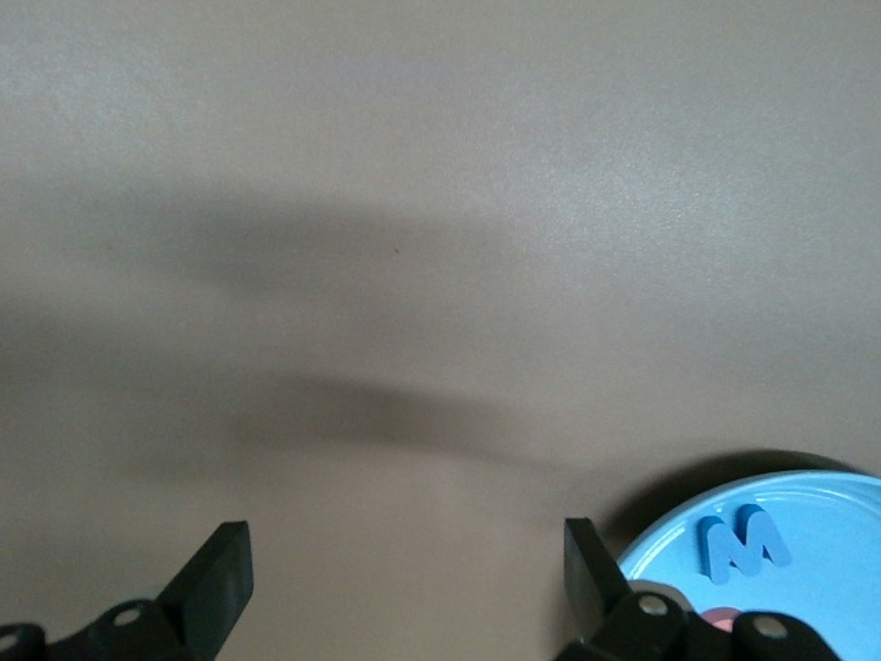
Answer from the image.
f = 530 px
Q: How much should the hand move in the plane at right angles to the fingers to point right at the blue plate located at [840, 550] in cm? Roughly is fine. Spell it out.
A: right: twenty centimetres and down: five centimetres
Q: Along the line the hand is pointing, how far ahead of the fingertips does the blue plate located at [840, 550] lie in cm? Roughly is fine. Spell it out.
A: eight centimetres
